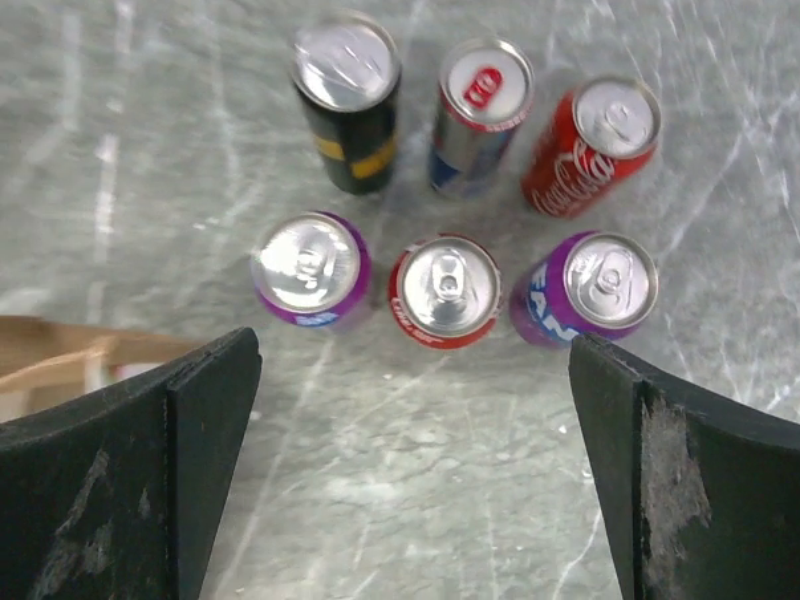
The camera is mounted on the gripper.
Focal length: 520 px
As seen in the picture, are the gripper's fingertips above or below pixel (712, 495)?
above
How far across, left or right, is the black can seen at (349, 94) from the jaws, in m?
0.040 left
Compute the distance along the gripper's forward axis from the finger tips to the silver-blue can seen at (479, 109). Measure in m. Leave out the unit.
0.164
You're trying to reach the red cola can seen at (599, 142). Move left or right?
right
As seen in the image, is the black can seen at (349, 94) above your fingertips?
yes
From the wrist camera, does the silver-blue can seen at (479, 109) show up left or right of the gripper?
right
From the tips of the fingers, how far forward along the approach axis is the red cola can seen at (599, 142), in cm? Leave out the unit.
16.9
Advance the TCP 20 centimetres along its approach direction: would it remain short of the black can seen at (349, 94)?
no
